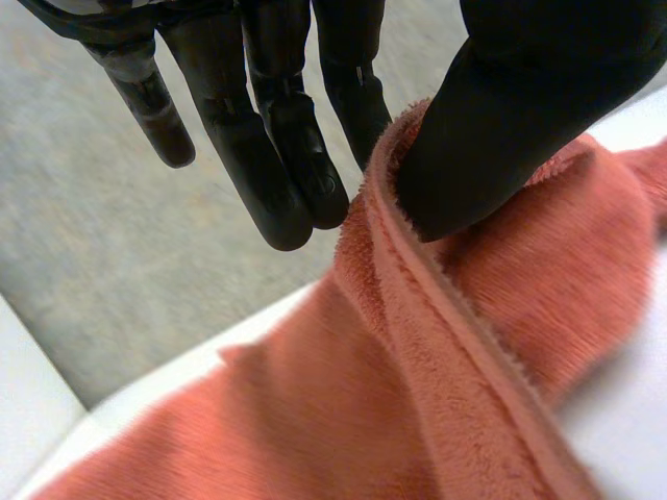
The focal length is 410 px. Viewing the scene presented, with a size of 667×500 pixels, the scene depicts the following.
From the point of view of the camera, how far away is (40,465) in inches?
16.20

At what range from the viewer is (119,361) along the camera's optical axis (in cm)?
53.5

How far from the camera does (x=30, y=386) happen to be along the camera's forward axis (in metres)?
0.458

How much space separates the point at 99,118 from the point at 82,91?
0.115ft

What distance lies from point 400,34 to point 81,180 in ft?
1.450

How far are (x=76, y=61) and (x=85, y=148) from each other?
0.100m

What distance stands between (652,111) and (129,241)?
2.226 ft

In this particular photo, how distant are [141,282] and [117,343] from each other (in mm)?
87

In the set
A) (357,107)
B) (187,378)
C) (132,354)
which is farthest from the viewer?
(132,354)

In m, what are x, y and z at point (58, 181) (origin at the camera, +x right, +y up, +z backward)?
(-0.337, 0.088, -0.495)

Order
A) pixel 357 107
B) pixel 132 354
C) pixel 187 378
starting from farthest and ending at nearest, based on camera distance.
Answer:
pixel 132 354 → pixel 187 378 → pixel 357 107

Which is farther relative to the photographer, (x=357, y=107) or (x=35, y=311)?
(x=35, y=311)

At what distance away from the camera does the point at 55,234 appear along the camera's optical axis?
1.651 ft

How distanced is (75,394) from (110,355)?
2.48 inches

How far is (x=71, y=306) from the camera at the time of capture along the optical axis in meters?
0.517

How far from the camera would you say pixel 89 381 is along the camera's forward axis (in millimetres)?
530

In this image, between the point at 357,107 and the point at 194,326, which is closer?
the point at 357,107

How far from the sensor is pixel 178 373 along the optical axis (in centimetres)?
46.5

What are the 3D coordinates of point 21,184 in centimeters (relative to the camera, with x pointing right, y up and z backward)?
(-37.9, 8.3, -49.0)

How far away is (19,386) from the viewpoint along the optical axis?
0.444m

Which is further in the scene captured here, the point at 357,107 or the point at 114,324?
the point at 114,324

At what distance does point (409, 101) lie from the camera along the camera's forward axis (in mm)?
541

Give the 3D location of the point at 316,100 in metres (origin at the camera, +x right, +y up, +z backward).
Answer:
(-0.023, 0.196, -0.522)
